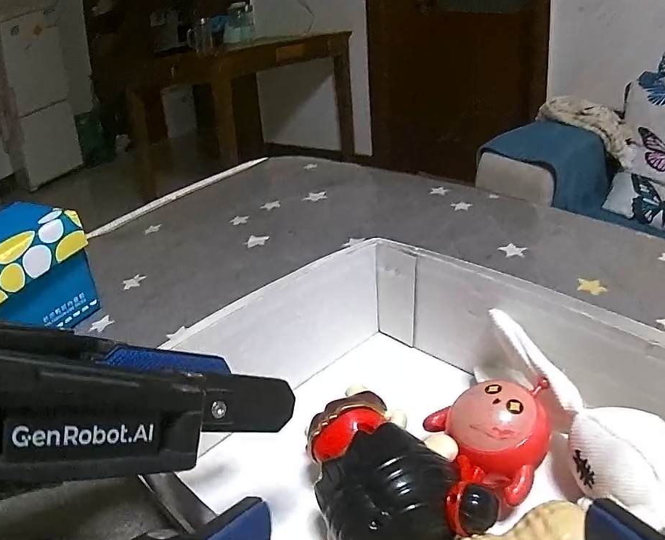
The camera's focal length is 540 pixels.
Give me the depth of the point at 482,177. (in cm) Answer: 126.5 cm
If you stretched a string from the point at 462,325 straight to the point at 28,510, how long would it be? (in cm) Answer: 27.8 cm
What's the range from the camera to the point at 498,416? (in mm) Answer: 210 mm
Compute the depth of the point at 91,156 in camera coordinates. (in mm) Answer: 4132 mm
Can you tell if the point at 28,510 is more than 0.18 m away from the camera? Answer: Yep
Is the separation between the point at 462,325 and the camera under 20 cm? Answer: Nope
